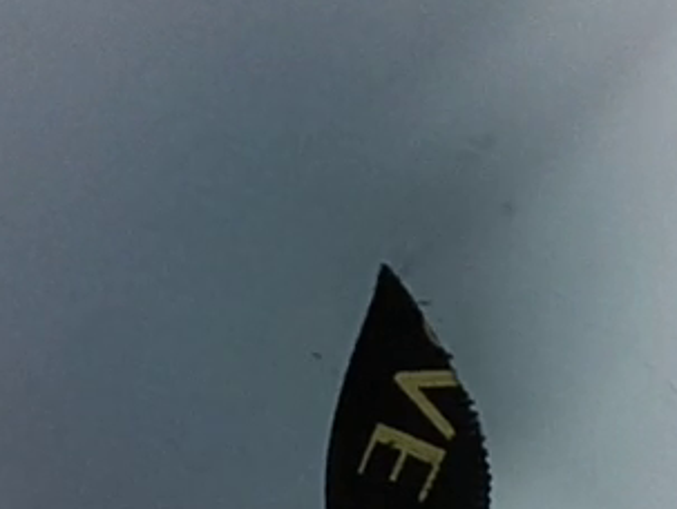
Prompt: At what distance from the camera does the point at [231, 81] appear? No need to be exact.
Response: 10 centimetres

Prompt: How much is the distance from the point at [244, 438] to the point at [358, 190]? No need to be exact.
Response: 4 centimetres

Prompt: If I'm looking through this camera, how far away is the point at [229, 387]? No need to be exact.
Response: 11 centimetres

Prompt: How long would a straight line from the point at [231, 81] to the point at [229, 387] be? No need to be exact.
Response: 4 centimetres

